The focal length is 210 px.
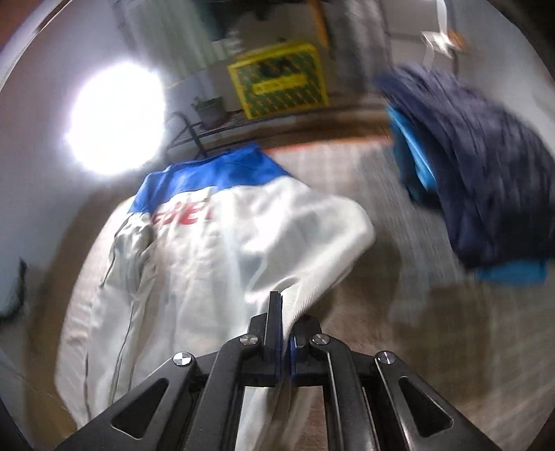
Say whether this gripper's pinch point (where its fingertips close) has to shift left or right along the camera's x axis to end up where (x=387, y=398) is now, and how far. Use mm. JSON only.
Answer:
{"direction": "right", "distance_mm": 32}

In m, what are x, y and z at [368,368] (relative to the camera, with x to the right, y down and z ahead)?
(0.033, 0.048, 0.063)

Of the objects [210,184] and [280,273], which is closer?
[280,273]

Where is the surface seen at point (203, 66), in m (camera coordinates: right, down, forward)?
(-0.318, -0.735, 0.661)

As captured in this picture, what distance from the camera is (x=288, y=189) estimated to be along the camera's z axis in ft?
0.866

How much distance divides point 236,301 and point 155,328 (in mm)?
112

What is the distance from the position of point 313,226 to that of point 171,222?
0.230 metres

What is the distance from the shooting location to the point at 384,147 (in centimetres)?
33.7

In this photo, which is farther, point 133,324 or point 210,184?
point 210,184

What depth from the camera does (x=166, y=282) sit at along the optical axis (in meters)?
0.237

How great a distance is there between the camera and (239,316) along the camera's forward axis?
19.4 cm

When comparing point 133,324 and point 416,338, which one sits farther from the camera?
point 133,324

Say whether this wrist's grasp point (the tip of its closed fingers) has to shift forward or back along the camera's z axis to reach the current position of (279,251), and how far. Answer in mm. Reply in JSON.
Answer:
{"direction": "forward", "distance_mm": 74}

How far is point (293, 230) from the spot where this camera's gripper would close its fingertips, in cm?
9.4

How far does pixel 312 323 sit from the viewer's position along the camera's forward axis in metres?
0.094

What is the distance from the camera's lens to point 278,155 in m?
0.400

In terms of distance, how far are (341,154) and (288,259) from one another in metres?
0.253

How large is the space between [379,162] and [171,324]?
382 millimetres

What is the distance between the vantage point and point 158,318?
0.693 feet

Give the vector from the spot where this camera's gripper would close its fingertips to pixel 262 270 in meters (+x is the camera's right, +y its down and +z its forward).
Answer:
(-0.016, -0.006, 0.069)

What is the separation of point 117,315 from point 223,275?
186mm

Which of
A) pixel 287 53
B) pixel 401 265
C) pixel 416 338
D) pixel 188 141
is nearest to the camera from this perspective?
pixel 416 338

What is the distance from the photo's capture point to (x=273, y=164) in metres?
0.355

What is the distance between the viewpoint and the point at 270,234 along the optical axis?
8.62 inches

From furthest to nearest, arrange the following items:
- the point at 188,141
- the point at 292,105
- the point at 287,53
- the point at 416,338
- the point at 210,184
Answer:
the point at 188,141 > the point at 292,105 > the point at 287,53 > the point at 210,184 > the point at 416,338

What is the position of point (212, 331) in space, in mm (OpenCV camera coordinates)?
(-64, 92, 190)
